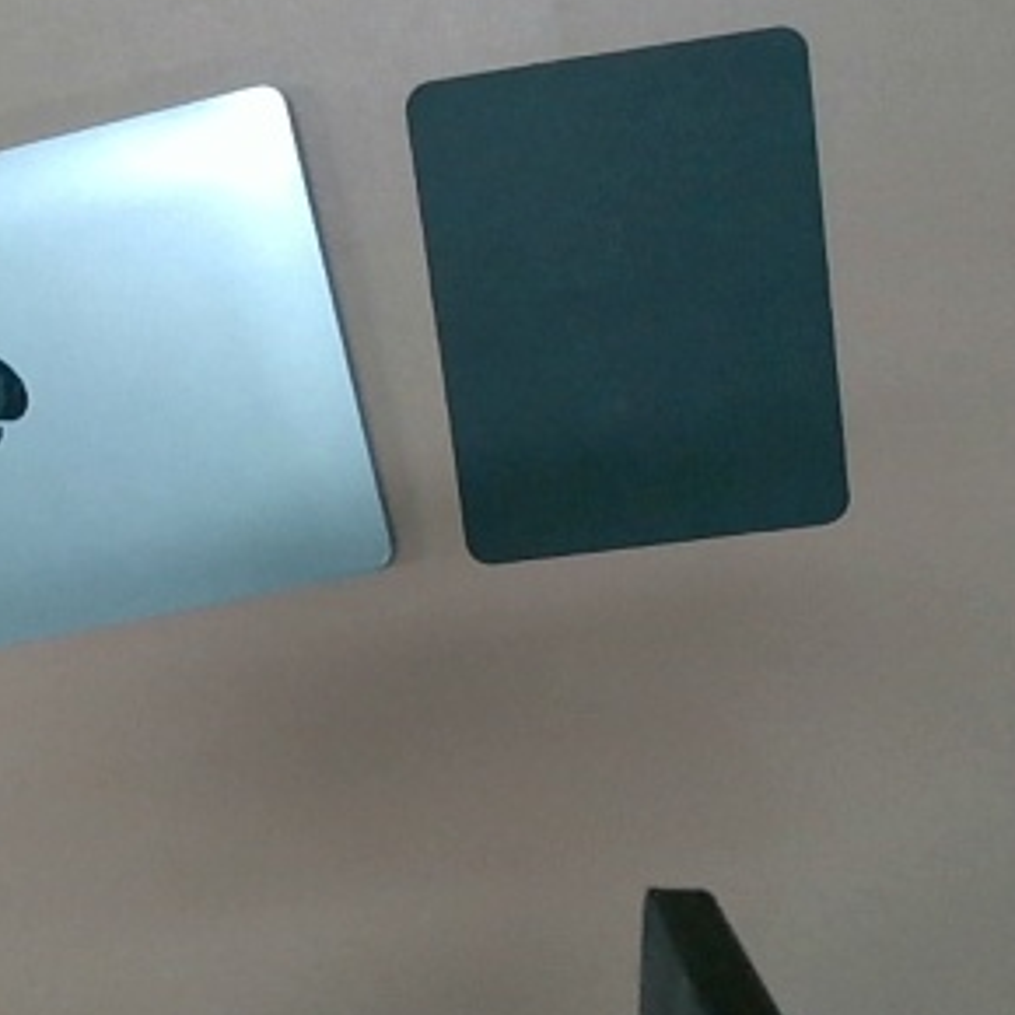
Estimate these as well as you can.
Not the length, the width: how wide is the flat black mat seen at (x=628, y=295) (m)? 0.160 m
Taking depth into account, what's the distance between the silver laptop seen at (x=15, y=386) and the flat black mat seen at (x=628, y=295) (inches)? 10.3 in
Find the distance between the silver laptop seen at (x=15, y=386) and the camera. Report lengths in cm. 58.2 cm
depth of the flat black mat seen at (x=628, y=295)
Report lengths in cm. 56.4 cm
